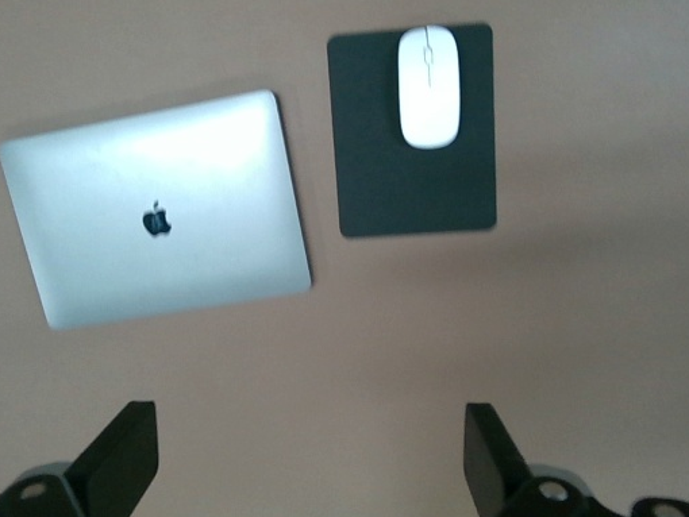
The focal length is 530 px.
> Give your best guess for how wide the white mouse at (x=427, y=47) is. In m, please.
0.058 meters
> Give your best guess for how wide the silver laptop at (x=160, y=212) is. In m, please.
0.213 meters
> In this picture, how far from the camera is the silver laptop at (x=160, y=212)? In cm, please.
55.8 centimeters
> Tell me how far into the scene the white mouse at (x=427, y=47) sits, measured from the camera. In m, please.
0.503 meters
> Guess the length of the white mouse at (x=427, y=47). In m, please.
0.118 meters
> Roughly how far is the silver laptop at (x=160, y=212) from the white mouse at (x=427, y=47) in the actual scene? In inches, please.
12.7 inches
